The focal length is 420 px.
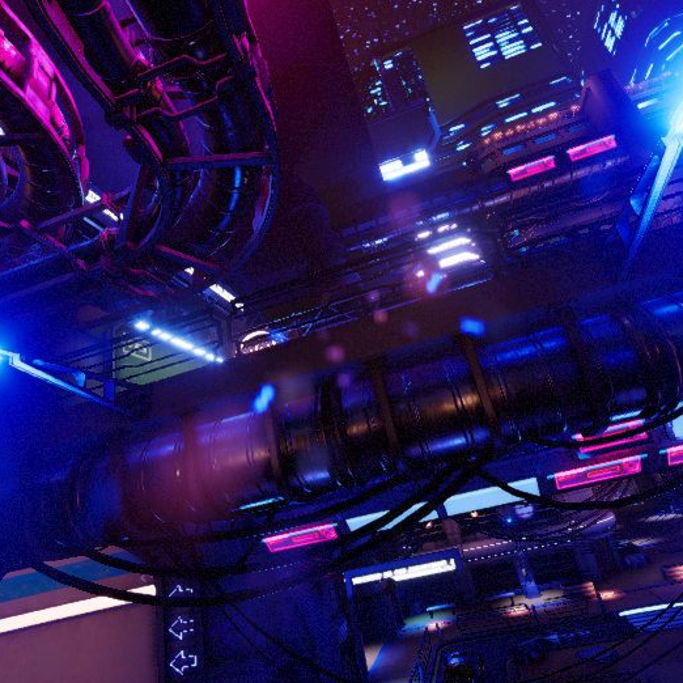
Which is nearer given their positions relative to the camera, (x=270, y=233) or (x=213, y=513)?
(x=213, y=513)

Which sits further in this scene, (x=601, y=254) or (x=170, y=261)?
(x=170, y=261)

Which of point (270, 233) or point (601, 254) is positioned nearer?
point (601, 254)

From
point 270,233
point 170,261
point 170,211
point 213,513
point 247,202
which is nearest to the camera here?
point 213,513

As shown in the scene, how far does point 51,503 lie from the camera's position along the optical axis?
8.07 meters

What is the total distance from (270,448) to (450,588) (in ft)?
49.8

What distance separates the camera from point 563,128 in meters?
61.9

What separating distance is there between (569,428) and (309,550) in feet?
17.7

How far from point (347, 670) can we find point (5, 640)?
59.4ft

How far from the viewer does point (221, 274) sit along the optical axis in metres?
11.6

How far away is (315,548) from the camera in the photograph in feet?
27.4

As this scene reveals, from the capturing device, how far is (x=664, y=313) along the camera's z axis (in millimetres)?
6021

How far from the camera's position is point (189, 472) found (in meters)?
7.27

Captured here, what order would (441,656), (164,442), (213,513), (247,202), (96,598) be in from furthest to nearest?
(441,656)
(96,598)
(247,202)
(164,442)
(213,513)

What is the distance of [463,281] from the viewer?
92.2ft

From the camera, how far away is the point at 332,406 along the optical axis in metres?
6.98

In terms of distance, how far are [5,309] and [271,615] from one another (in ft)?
62.5

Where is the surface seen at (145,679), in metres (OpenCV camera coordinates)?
(-9.69, 16.86, 21.80)

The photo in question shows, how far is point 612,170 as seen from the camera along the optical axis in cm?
5412

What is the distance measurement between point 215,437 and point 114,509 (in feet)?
6.81

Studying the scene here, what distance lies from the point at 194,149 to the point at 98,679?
30.0m

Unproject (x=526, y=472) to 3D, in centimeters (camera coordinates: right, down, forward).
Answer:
(879, 620, 1950)

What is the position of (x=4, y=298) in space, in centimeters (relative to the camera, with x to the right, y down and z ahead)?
(-852, -109, 1105)
